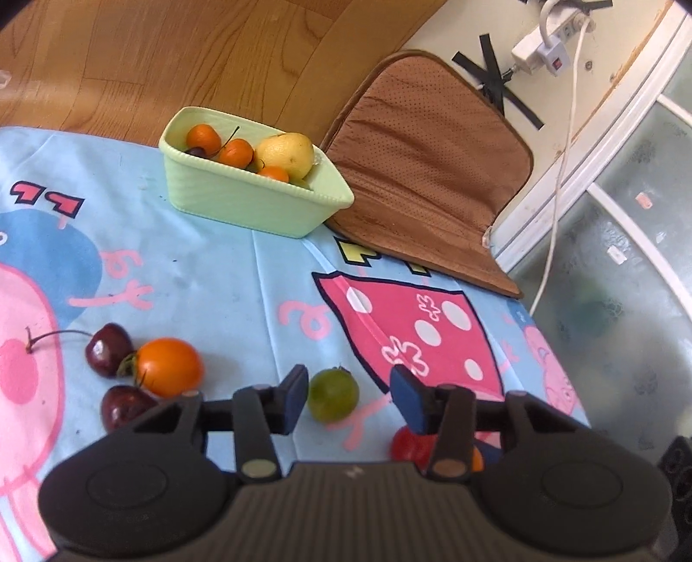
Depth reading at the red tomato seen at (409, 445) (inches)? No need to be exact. Around 6 inches.
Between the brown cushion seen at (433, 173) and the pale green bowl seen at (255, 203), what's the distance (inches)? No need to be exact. Around 13 inches.
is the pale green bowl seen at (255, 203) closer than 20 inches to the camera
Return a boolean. True
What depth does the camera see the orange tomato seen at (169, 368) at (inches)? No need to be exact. Around 5 inches.
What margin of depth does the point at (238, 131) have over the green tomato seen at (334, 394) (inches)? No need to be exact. Around 6 inches.
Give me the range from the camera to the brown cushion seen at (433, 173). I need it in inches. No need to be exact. Around 18 inches.
